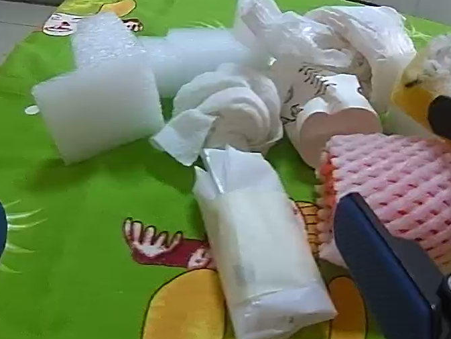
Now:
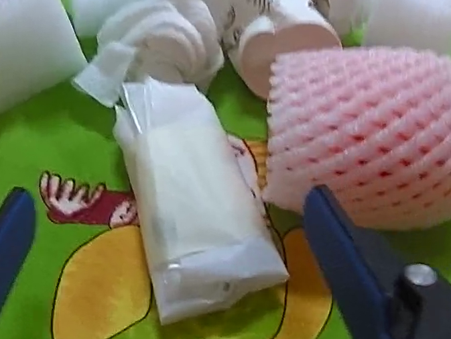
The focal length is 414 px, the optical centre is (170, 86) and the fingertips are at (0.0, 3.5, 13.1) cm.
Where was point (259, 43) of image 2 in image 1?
[315, 121]
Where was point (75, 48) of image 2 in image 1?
[157, 111]
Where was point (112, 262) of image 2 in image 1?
[191, 298]
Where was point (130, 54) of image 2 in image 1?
[208, 122]
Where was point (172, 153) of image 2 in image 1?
[249, 212]
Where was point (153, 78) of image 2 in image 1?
[231, 147]
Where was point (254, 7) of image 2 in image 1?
[310, 87]
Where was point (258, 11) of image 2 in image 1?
[314, 92]
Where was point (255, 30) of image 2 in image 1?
[313, 110]
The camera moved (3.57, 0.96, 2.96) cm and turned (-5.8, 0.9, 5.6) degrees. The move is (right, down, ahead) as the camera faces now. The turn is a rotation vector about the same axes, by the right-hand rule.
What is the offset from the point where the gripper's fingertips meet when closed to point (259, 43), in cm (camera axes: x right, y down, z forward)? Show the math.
Match in image 1: (315, 121)
Lens distortion: too large to triangulate
Depth by eye ≈ 18.9 cm
Right of the camera = (x - centre x) * depth / focal length = (259 - 170) * 18.9 / 414 = 4.1 cm
Down from the camera = (y - centre y) * depth / focal length = (43 - 86) * 18.9 / 414 = -2.0 cm
From the fingertips = (right, down, depth) - fingertips = (4.1, -2.0, 18.9) - (0.0, 3.5, 13.1) = (4.1, -5.5, 5.8) cm
Between the fingers? no
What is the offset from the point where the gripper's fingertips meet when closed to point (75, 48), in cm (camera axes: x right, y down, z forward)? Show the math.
Match in image 1: (157, 111)
Lens distortion: small
Without the rotation = (157, 111) rotated by (5.8, -0.9, -5.6) degrees = (151, 71)
Disparity in x = 151 - 75 = 76 px
Pixels from centre = 151 - 170 = -19 px
Depth = (focal length * move right - pixels from centre * move ahead) / disparity = (414 * 3.57 - (-19) * 2.96) / 76 = (1477.98 - (-56.24)) / 76 = 1534.22 / 76 = 20.2 cm
Right of the camera = (x - centre x) * depth / focal length = (75 - 170) * 20.2 / 414 = -4.6 cm
Down from the camera = (y - centre y) * depth / focal length = (48 - 86) * 20.2 / 414 = -1.9 cm
From the fingertips = (right, down, depth) - fingertips = (-4.6, -1.9, 20.2) - (0.0, 3.5, 13.1) = (-4.6, -5.4, 7.1) cm
Between the fingers? no
